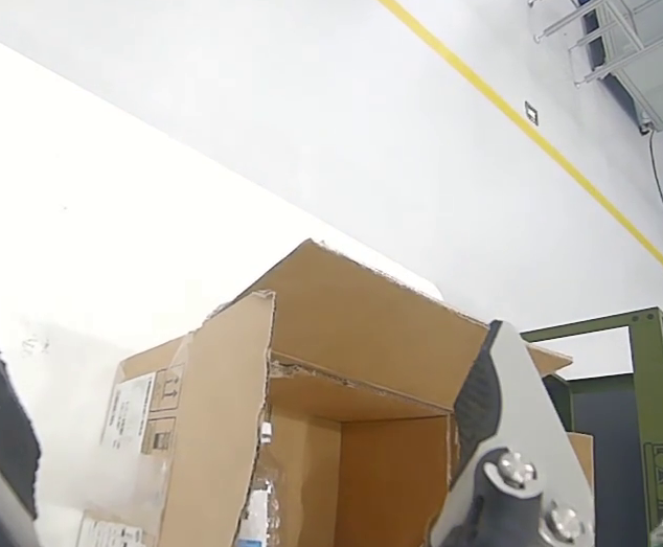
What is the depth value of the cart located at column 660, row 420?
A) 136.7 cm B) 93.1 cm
B) 93.1 cm
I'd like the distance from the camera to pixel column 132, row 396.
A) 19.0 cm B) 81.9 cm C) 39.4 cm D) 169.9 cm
C) 39.4 cm
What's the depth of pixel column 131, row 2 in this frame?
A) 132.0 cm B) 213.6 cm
A) 132.0 cm
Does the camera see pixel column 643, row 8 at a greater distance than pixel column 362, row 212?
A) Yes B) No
A) Yes
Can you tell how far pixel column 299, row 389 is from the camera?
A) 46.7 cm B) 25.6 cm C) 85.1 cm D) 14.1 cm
A) 46.7 cm
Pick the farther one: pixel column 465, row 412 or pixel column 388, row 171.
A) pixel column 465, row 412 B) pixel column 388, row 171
B) pixel column 388, row 171
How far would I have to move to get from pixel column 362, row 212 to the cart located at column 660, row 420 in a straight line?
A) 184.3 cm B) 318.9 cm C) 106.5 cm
C) 106.5 cm
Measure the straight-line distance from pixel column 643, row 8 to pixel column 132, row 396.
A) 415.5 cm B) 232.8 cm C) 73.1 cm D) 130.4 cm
A) 415.5 cm
